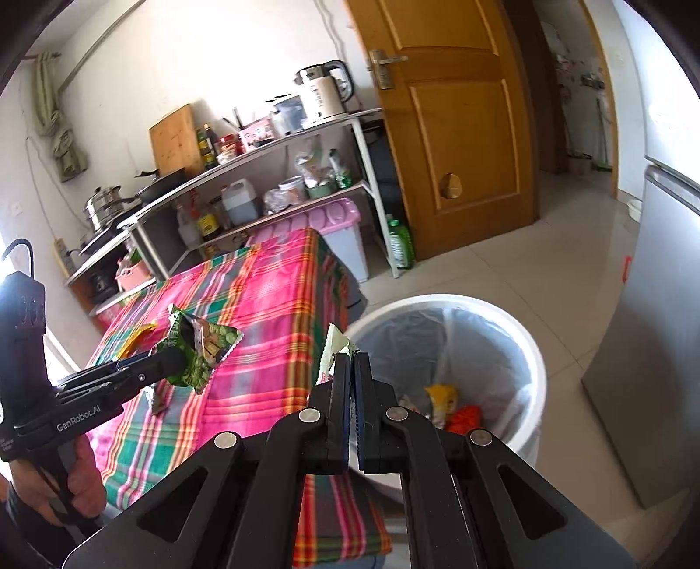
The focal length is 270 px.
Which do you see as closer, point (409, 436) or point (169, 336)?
point (409, 436)

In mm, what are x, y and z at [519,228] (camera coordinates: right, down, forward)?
(948, -365, 1240)

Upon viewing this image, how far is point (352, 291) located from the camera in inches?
25.97

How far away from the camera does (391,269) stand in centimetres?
126.2

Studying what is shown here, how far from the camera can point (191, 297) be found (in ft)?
1.542

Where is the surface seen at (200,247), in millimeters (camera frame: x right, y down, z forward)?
(-800, -253, 1289)

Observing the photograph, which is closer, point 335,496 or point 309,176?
point 335,496

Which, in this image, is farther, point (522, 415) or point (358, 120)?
point (358, 120)

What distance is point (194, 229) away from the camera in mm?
1200

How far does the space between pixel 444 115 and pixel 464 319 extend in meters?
0.986

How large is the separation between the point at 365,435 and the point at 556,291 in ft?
3.696

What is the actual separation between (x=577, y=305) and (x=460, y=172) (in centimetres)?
74.9

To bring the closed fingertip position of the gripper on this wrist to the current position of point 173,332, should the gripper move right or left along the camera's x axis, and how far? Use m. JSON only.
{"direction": "left", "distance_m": 0.125}

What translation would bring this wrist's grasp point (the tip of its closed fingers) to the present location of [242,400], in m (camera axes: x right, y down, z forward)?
(-0.106, 0.068, 0.108)

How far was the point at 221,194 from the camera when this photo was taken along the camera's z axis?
1.226 m

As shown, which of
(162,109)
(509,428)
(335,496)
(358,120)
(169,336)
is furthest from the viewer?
(162,109)

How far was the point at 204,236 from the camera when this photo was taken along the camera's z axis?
1245 millimetres

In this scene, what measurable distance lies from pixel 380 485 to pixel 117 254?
5.082 ft

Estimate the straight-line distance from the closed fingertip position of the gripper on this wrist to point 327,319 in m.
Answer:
0.264

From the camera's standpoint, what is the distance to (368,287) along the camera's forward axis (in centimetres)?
120.9

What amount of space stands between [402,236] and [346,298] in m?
0.647

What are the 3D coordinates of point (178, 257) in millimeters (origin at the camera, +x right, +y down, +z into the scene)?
(-856, -188, 1162)

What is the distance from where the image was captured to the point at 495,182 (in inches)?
42.45

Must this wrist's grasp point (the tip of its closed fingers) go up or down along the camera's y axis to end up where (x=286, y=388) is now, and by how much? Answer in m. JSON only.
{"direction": "down", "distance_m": 0.052}

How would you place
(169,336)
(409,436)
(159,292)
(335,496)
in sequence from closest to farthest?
(409,436) < (169,336) < (335,496) < (159,292)

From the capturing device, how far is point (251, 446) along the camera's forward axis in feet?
0.218

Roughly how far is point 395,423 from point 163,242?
1367mm
